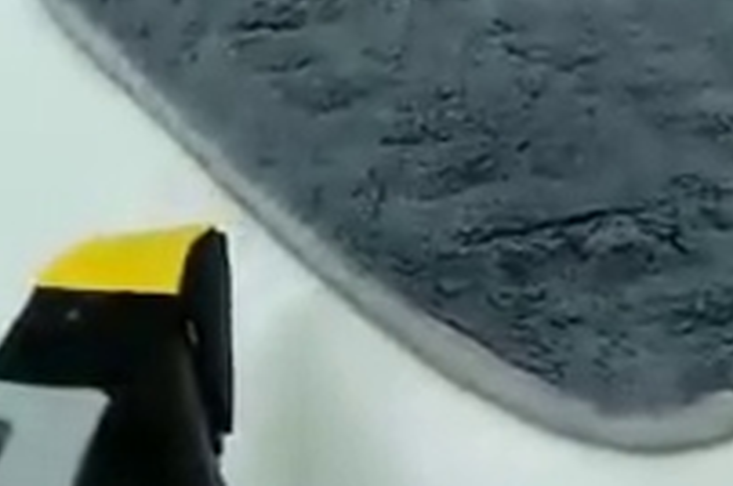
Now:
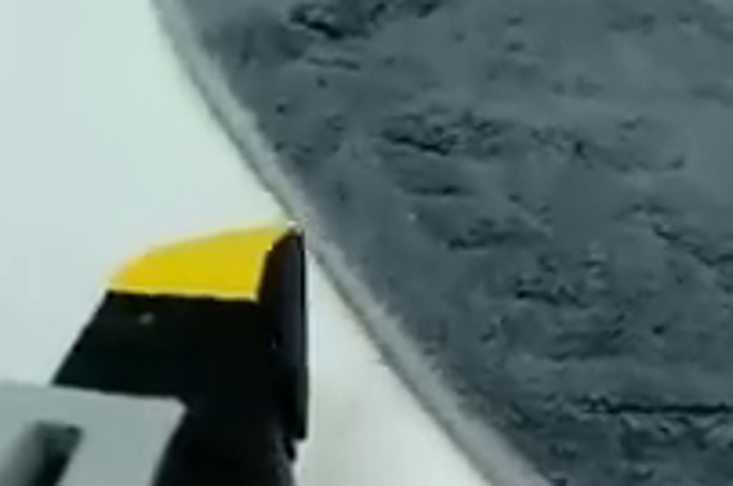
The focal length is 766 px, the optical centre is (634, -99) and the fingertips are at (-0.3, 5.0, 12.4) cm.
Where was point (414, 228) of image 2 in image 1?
[277, 105]
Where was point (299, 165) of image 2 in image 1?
[168, 78]
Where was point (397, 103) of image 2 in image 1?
out of view
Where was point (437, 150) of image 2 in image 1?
[288, 27]
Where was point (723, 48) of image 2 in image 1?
out of view
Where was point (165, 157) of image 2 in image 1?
[51, 115]
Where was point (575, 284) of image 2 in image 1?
[434, 120]
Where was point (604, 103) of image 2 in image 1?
out of view
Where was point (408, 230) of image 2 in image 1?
[271, 108]
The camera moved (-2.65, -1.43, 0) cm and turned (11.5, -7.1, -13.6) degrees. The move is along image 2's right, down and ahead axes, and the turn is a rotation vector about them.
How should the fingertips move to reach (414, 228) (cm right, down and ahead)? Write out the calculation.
Same point in image 1: (277, 105)
Lens distortion: too large to triangulate
Depth by eye ≈ 16.1 cm
Right of the camera ≈ -5.1 cm
Down from the camera ≈ 7.6 cm
Offset = (right, down, depth) − fingertips = (-5.1, 7.6, 16.1) − (-0.3, 5.0, 12.4) = (-4.8, 2.6, 3.7) cm
Would the fingertips close on that exact spot? no
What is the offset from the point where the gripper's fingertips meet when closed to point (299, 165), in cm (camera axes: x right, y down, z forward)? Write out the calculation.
Same point in image 1: (168, 78)
Lens distortion: too large to triangulate
Depth by eye ≈ 17.0 cm
Right of the camera ≈ -8.4 cm
Down from the camera ≈ 6.6 cm
Offset = (right, down, depth) − fingertips = (-8.4, 6.6, 17.0) − (-0.3, 5.0, 12.4) = (-8.1, 1.6, 4.6) cm
Would the fingertips close on that exact spot? no
